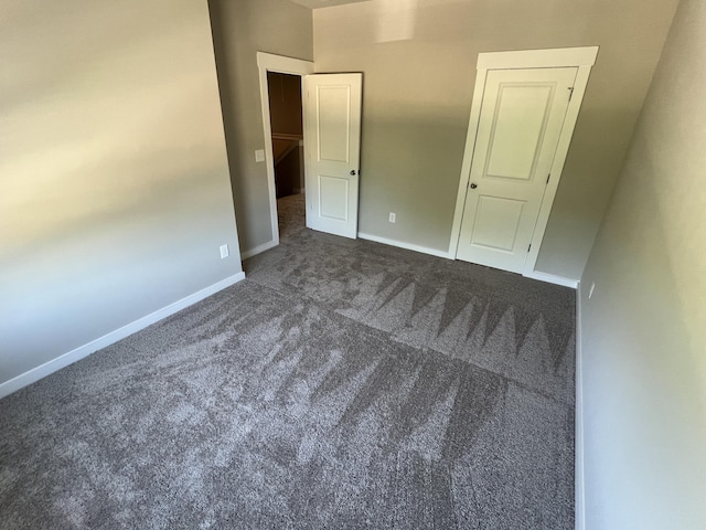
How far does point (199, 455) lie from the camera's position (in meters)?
1.59

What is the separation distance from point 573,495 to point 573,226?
7.74 feet

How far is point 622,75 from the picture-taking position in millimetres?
2551

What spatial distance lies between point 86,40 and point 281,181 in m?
4.63

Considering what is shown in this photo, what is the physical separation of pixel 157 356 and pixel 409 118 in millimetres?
3170

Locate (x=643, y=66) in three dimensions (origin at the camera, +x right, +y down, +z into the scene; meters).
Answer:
(2.17, -1.48, 2.48)

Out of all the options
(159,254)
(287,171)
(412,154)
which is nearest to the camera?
(159,254)

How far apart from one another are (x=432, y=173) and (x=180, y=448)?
3227mm

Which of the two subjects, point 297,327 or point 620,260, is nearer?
point 620,260

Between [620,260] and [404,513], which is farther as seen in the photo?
[620,260]

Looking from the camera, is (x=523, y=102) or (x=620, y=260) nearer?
(x=620, y=260)

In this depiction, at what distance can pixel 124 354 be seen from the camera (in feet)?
7.32

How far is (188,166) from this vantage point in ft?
8.21

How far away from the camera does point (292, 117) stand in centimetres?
721

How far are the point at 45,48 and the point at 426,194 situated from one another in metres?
3.16

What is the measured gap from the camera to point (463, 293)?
3090 mm

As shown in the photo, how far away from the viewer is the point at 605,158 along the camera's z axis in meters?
2.78

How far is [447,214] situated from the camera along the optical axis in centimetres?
368

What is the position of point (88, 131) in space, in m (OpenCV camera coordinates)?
(-1.54, -0.77, 1.94)

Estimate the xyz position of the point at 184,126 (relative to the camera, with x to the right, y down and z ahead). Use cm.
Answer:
(-122, -100, 241)

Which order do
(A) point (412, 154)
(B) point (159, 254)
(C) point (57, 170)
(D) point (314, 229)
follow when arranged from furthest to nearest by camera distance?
(D) point (314, 229)
(A) point (412, 154)
(B) point (159, 254)
(C) point (57, 170)

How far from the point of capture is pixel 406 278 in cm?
335

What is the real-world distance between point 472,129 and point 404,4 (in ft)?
4.50
